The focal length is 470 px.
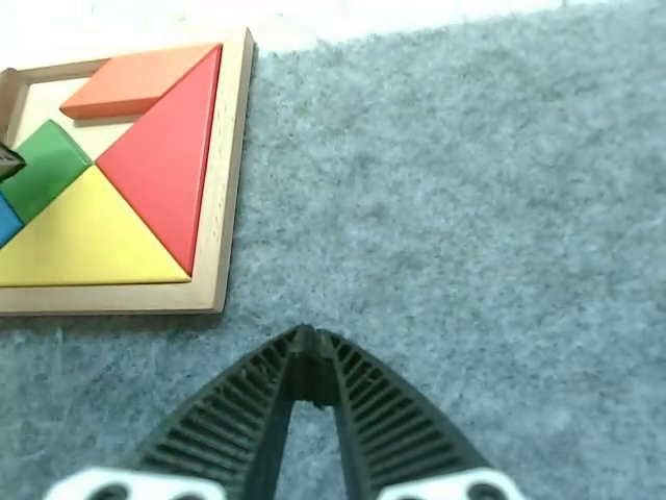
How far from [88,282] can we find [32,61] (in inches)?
4.64

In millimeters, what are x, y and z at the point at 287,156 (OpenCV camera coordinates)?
(-22, -36, 180)

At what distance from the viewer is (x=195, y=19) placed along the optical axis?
0.213 m

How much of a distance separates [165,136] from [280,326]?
87 millimetres

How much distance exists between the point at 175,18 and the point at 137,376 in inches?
6.26

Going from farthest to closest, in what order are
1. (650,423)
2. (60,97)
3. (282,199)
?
(60,97) > (282,199) > (650,423)

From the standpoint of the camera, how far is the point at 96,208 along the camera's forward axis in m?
0.178

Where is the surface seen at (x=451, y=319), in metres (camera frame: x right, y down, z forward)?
(0.034, 0.022, 0.149)

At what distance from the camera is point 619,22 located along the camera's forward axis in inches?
6.70

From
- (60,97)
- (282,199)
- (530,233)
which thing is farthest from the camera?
(60,97)

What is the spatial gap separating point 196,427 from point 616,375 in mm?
116

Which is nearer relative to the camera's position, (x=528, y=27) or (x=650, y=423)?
(x=650, y=423)

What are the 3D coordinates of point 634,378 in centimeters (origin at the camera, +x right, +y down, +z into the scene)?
(8.3, 3.7, 13.5)

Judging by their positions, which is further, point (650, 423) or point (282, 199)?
point (282, 199)

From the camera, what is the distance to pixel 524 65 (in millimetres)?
173

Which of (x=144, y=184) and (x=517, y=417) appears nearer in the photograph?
(x=517, y=417)

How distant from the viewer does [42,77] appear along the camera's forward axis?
21.6cm

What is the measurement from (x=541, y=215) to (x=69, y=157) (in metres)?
0.180

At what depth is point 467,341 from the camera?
0.481ft

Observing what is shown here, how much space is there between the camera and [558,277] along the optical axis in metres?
0.147

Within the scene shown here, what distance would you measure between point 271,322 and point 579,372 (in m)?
0.097

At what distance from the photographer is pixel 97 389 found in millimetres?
166

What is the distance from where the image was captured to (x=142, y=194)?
6.94 inches
